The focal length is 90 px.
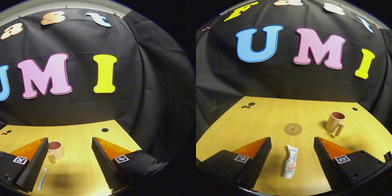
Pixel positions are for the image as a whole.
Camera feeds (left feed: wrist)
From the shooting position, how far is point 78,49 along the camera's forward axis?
48.8 cm

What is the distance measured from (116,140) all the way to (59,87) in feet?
1.708

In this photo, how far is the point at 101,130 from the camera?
585 millimetres

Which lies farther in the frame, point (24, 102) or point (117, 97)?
point (117, 97)

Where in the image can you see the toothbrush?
[41,179]

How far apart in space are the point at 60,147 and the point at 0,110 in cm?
67.6

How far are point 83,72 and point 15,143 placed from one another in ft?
2.404

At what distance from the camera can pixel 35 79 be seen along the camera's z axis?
430mm

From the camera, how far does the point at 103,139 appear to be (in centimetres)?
49.1

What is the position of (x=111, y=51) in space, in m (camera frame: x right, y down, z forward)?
(0.132, -0.393, 0.570)

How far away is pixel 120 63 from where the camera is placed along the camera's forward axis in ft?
2.028

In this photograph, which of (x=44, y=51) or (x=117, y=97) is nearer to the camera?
(x=44, y=51)

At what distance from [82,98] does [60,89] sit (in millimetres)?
163

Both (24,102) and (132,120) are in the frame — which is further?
(132,120)

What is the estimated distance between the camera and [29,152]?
2.37 inches

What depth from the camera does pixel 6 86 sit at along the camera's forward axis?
342 mm

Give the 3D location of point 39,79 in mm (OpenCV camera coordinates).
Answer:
(-353, -142, 442)

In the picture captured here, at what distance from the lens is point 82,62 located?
0.522 m
